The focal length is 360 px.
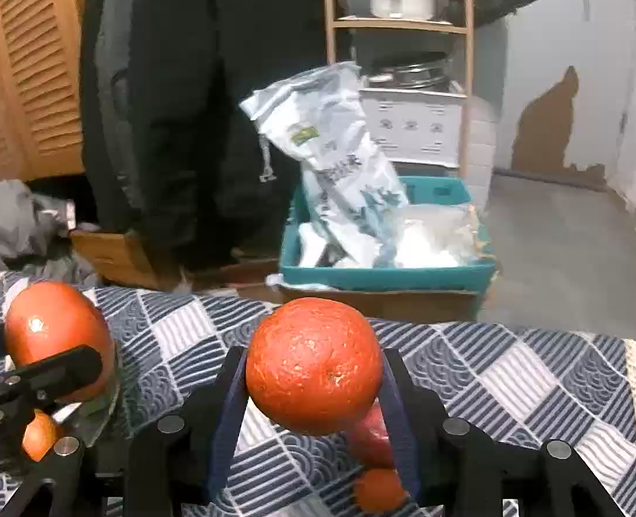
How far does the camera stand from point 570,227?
3.867ft

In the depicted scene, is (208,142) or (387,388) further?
(208,142)

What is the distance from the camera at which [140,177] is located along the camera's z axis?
0.608 meters

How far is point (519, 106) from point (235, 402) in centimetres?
166.0

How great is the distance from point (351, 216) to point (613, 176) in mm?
1632

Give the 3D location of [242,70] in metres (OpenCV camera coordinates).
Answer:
(-0.129, -0.327, 0.552)

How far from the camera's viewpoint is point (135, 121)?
21.15 inches

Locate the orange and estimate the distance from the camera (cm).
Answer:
(313, 366), 9.6 cm

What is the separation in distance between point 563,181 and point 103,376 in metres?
1.885

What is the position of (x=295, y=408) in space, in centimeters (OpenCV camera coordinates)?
(-0.6, 4.2, 9.4)

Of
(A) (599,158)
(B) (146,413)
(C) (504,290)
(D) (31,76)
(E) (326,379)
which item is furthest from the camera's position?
(A) (599,158)

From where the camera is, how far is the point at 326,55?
2.230 ft

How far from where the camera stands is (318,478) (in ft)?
0.995

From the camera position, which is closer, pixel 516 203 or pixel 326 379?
pixel 326 379

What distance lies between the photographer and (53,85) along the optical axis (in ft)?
2.037

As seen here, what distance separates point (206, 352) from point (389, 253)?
1.090 ft

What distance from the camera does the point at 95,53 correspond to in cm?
51.6

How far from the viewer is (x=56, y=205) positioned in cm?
90.9
